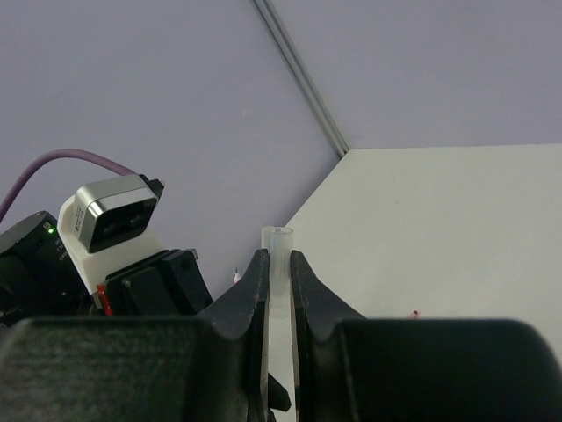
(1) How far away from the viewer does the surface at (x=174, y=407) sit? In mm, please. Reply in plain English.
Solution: It's about 32 millimetres away.
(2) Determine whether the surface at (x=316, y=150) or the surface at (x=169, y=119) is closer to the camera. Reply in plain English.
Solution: I'd say the surface at (x=169, y=119).
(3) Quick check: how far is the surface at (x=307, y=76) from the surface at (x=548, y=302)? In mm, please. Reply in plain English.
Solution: Close to 709 millimetres.
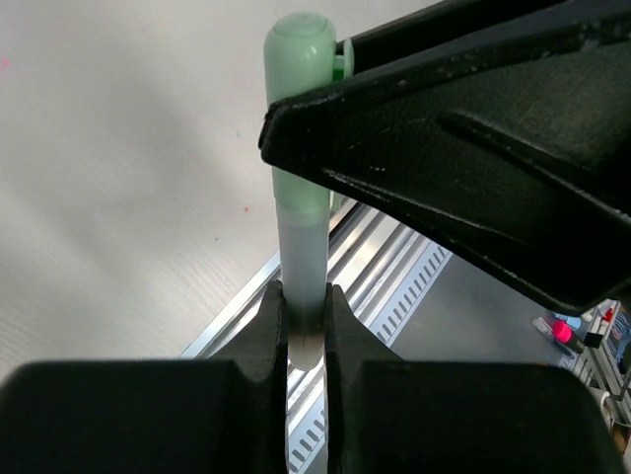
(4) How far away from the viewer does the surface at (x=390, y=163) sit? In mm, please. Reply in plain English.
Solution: It's about 80 millimetres away.
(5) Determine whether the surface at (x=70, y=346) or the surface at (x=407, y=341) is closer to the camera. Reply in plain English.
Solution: I'd say the surface at (x=70, y=346).
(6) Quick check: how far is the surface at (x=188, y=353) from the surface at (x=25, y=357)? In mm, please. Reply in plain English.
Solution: Close to 106 millimetres.
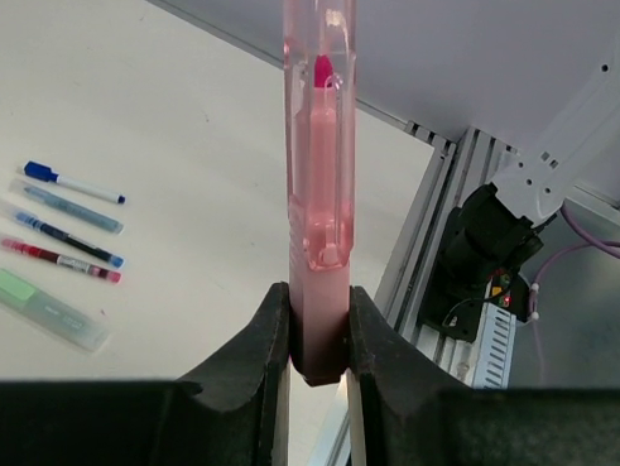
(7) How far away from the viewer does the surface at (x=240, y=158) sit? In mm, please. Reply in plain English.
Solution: It's about 628 millimetres away.
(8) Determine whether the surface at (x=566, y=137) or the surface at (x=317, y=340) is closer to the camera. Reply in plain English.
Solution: I'd say the surface at (x=317, y=340).
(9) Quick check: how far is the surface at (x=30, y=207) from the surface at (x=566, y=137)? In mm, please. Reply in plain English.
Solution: Close to 517 millimetres.
